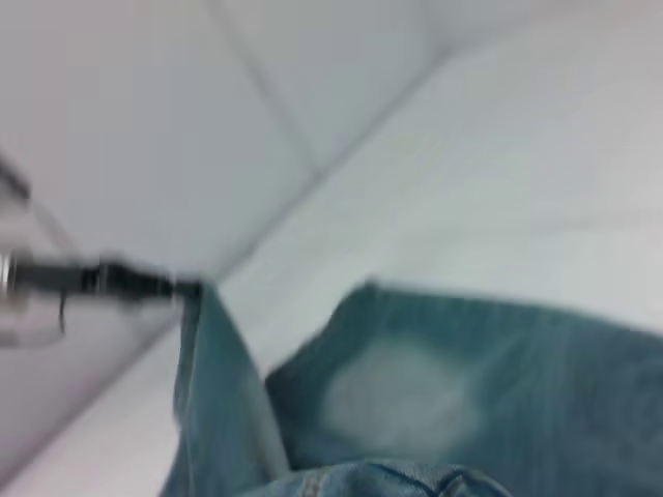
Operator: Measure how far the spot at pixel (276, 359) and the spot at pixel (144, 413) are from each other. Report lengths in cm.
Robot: 20.2 cm or so.
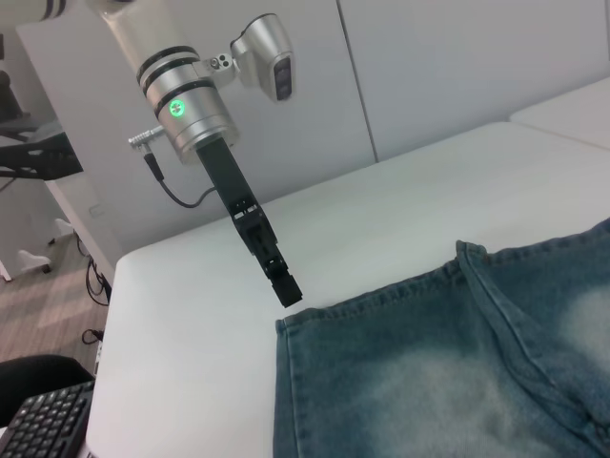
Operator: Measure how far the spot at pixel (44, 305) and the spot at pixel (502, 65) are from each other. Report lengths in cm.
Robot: 214.6 cm or so.
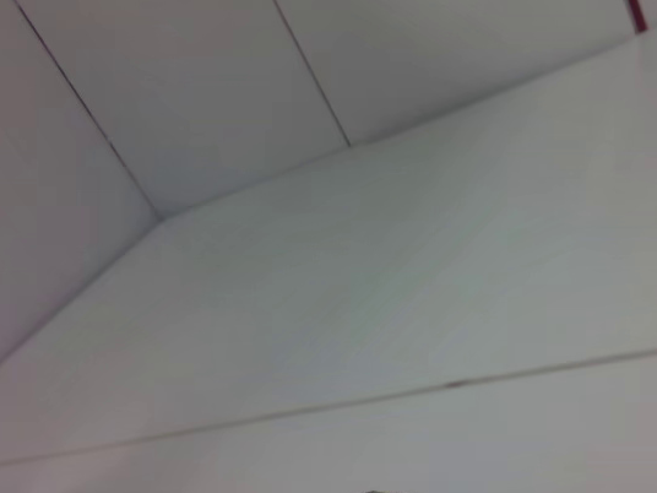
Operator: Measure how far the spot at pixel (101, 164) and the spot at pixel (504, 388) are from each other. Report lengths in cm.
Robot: 92.0 cm or so.
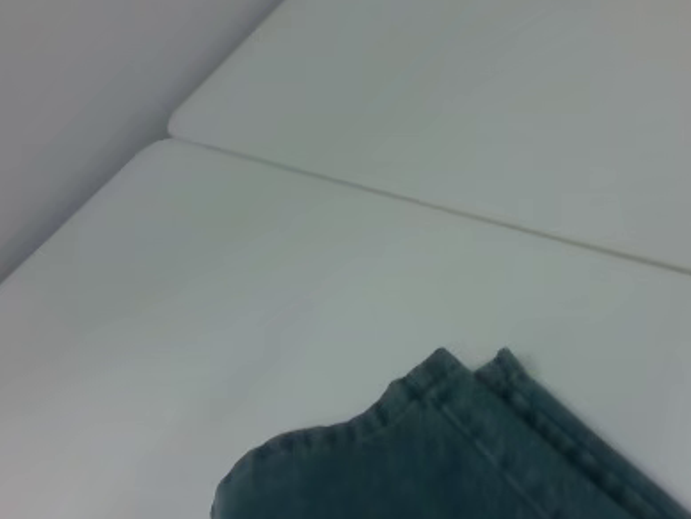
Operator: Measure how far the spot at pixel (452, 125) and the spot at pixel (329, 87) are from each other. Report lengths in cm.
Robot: 15.7 cm or so.
